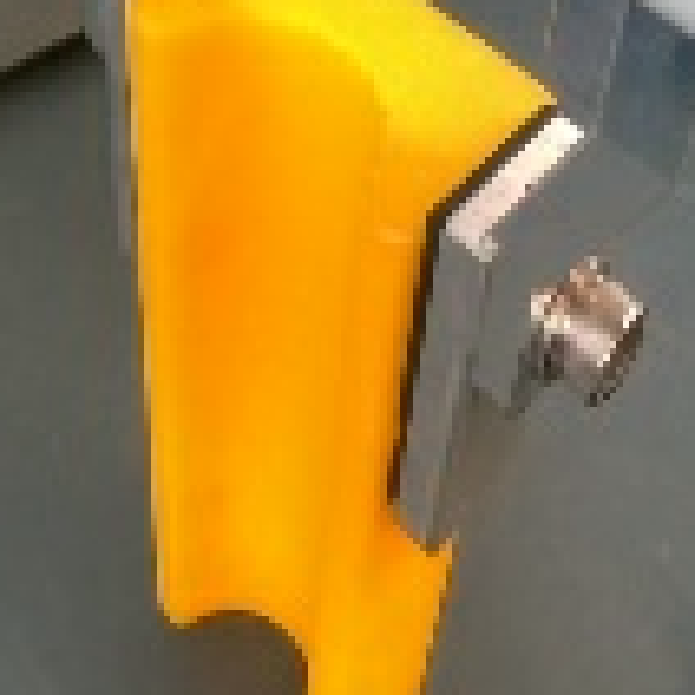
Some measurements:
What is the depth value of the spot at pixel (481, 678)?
20.1 cm
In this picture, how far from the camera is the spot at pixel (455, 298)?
10.7 cm
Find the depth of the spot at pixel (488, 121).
12.0 cm
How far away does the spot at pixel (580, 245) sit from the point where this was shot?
10.7 cm
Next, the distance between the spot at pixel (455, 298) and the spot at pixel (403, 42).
3.2 cm
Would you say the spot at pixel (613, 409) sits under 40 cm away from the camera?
yep
